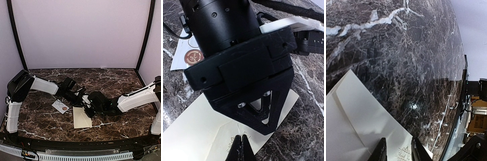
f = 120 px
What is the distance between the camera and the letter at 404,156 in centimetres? Estimated at 11.5 cm.
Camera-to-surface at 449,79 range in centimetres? It's about 26.7 cm away.
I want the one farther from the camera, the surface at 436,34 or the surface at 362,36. The surface at 436,34.
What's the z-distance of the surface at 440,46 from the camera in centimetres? Estimated at 21.3 cm.
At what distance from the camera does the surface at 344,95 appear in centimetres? Roughly 6.6 cm from the viewpoint.
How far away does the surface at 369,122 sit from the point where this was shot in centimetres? The surface at 369,122 sits about 8.1 cm away.
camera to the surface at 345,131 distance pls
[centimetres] 6.5 cm from the camera.
